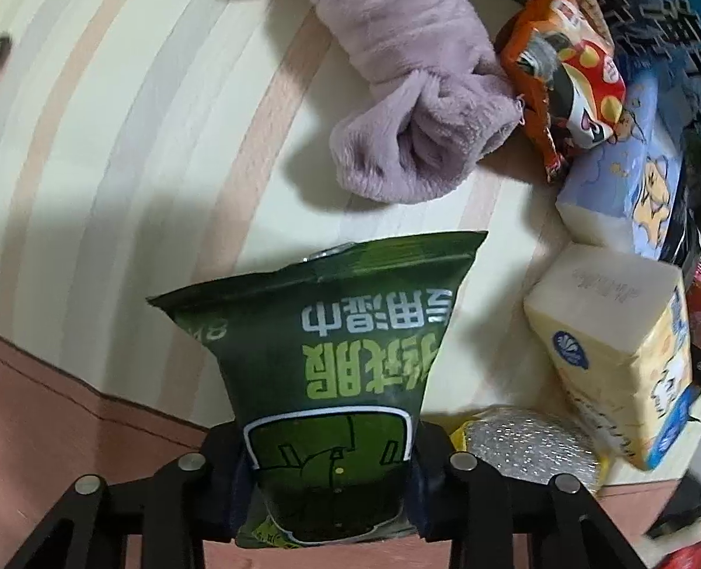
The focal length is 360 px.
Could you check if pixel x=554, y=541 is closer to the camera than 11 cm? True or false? True.
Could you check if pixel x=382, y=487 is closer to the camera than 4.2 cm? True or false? False.
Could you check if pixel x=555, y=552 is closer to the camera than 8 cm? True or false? True.
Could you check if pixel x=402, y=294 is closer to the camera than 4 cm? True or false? False.
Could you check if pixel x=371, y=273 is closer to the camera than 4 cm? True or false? False.
